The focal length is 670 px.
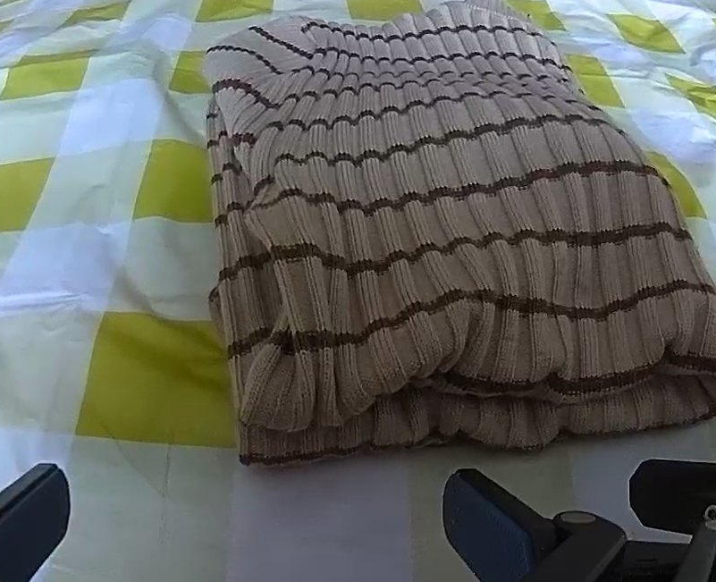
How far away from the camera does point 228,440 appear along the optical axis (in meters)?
0.213

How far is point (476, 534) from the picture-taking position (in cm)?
12.6

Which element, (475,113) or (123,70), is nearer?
(475,113)

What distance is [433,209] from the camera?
0.224m

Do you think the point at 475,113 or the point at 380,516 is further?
the point at 475,113

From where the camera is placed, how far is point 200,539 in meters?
0.188

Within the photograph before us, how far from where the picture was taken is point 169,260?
0.268 m

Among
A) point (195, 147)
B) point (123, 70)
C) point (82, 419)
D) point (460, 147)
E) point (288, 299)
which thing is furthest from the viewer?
point (123, 70)

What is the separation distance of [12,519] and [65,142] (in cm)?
27.2

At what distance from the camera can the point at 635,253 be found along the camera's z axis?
0.707 feet

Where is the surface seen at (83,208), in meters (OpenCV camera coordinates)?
(-0.128, -0.040, 0.295)

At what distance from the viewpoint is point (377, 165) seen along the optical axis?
0.236 metres

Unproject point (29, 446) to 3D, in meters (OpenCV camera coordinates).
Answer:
(-0.110, 0.053, 0.202)

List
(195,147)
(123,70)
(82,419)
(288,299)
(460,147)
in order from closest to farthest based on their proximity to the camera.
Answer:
(288,299), (82,419), (460,147), (195,147), (123,70)

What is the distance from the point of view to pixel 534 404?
0.685ft

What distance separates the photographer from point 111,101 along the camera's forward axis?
344 mm

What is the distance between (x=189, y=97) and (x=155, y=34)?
0.316 ft

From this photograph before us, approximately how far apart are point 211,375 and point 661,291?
15.7cm

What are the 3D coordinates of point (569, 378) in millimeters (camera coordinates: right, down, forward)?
(67, 27, 201)

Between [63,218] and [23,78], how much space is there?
5.66 inches

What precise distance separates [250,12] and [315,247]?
1.055 ft

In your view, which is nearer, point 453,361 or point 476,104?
point 453,361
